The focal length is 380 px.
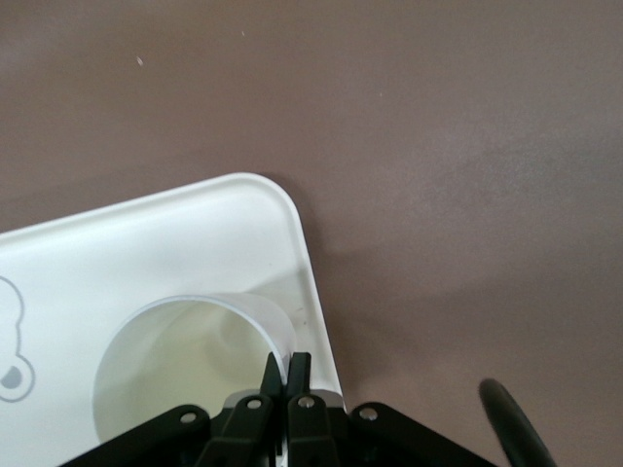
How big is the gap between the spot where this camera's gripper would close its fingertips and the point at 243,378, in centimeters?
6.7

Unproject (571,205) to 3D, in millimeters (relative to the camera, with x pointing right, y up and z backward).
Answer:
(148, 17, -214)

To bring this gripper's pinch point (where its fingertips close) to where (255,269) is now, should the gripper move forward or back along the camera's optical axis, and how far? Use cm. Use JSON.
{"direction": "forward", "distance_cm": 5.9}

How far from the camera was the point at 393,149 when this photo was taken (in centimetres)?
21.9

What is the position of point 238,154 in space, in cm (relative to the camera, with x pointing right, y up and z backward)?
(-4.5, 4.8, -22.6)

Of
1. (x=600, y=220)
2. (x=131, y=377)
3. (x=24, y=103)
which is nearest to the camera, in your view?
(x=131, y=377)

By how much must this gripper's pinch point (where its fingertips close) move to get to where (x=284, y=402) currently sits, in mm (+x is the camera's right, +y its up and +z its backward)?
(1, 2, 33)

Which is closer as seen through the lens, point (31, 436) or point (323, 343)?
point (323, 343)

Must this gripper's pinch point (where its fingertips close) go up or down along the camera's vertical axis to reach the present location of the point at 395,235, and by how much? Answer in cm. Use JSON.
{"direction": "up", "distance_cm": 5.9}

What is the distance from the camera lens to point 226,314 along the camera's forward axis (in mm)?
213

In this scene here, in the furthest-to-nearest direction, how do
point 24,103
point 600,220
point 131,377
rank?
point 24,103 > point 600,220 > point 131,377

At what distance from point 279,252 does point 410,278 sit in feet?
0.256

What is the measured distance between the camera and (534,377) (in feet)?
0.718

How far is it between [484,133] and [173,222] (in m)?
0.189

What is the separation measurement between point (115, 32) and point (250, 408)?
0.765ft

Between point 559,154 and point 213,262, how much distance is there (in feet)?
0.687

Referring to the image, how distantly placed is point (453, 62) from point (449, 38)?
14mm

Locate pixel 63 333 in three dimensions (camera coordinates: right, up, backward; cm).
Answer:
(-15.7, -6.2, -23.5)

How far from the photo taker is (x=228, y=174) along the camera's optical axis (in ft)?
0.743

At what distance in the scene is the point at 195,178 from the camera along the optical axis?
0.228 meters

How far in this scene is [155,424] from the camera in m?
0.106

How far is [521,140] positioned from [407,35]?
89 millimetres

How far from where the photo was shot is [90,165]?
0.762ft

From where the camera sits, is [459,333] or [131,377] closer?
[131,377]

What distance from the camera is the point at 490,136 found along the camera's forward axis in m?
0.215

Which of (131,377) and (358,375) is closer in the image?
(131,377)

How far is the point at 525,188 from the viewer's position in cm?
21.5
